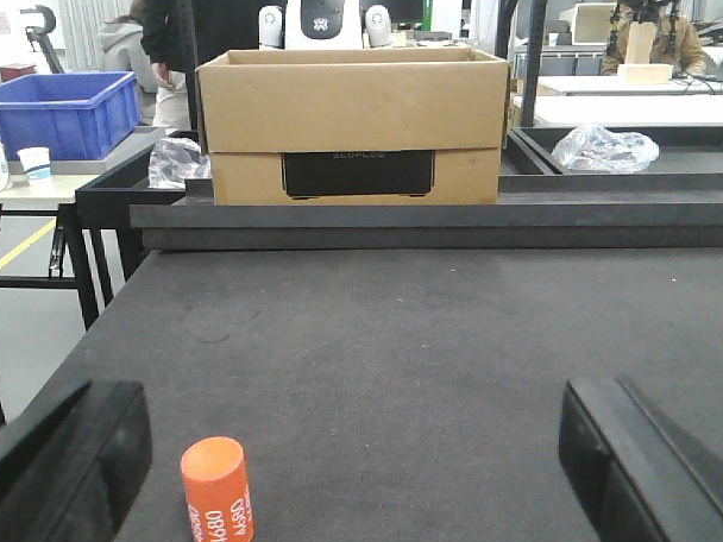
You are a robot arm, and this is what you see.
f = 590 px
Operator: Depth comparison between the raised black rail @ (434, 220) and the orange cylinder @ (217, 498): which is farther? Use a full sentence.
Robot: Between the orange cylinder @ (217, 498) and the raised black rail @ (434, 220), the one that lies farther from the camera is the raised black rail.
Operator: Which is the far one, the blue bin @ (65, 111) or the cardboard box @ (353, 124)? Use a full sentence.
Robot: Of the blue bin @ (65, 111) and the cardboard box @ (353, 124), the one with the larger depth is the blue bin.
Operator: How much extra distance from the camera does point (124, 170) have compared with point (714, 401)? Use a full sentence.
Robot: Seen from the camera, point (124, 170) lies further off than point (714, 401) by about 797 mm.
